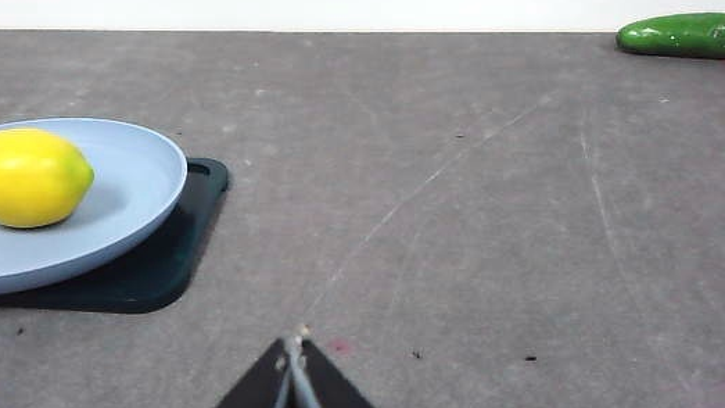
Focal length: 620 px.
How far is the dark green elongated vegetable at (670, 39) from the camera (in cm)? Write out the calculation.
Actual size ≈ 3.8 cm
Endpoints: (670, 15), (670, 56)
Size in pixels = 56 − 15 = 41 px
Distance = focal length × actual size ÷ size in pixels = 620 × 3.8 ÷ 41 = 57.5 cm
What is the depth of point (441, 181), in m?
0.434
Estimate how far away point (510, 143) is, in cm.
47.9
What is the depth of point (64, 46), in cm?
69.6
